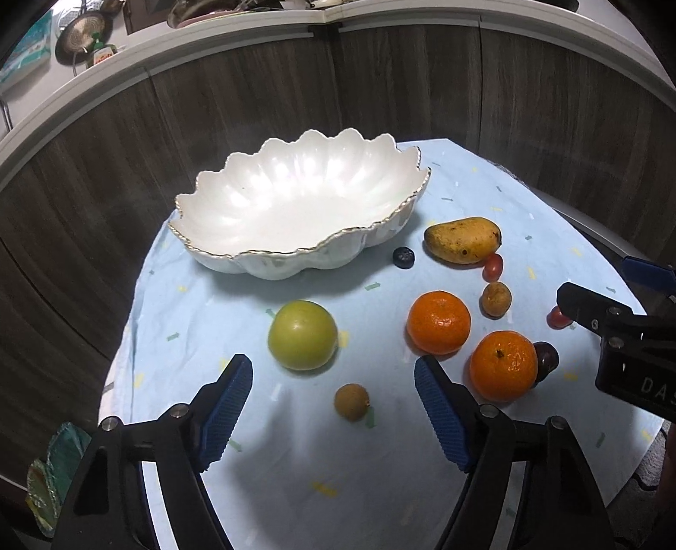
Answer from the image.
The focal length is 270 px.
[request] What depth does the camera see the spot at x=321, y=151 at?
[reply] Maybe 0.362 m.
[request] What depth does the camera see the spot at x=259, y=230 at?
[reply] Maybe 0.299 m.
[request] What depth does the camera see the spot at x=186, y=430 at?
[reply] Maybe 0.057 m.
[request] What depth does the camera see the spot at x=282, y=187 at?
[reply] Maybe 0.359 m.
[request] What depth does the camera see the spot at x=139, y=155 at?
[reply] Maybe 0.339 m.
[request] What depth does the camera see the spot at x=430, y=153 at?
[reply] Maybe 0.416 m.
